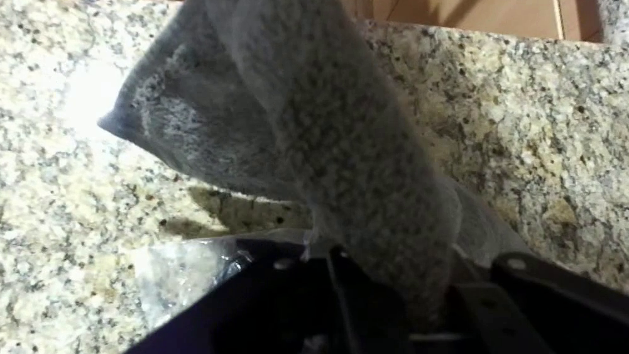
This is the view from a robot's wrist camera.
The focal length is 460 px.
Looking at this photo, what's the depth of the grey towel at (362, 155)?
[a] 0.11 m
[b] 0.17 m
a

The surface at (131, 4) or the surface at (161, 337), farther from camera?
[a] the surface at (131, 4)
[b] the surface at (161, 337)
a

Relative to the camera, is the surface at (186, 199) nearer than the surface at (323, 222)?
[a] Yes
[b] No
b

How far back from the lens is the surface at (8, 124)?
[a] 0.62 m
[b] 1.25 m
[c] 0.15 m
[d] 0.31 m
d

